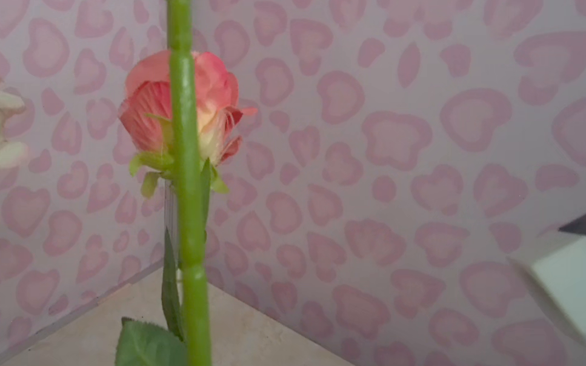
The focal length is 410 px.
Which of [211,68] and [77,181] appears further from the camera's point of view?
[77,181]

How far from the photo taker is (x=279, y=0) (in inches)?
24.45

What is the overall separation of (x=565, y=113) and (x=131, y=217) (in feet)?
2.07

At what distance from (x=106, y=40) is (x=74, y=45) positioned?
0.187 ft

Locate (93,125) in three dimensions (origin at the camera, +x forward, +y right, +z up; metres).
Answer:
(0.592, -0.318, 0.085)

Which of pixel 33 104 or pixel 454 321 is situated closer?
pixel 33 104

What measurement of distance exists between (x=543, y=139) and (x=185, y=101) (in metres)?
0.55

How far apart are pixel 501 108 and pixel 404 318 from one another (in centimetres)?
30.6

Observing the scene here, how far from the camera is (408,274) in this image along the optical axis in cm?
64.6

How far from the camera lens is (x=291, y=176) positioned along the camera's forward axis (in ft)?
2.26

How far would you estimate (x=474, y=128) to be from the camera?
1.846 ft

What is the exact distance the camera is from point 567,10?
49.8cm

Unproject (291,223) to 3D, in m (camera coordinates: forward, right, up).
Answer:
(0.713, -0.011, -0.065)

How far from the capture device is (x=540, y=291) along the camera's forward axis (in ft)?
0.57

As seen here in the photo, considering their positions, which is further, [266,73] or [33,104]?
[266,73]

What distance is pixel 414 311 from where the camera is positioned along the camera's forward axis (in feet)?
2.15

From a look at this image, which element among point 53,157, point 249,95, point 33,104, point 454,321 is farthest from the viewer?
point 249,95

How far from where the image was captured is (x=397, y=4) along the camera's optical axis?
1.835 feet

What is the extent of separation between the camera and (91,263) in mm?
649

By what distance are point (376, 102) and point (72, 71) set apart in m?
0.44

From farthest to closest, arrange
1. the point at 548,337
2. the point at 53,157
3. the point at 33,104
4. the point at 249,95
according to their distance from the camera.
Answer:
the point at 249,95
the point at 548,337
the point at 53,157
the point at 33,104

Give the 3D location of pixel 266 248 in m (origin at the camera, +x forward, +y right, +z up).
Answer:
(0.748, -0.055, -0.111)

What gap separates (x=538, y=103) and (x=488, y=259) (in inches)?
7.41
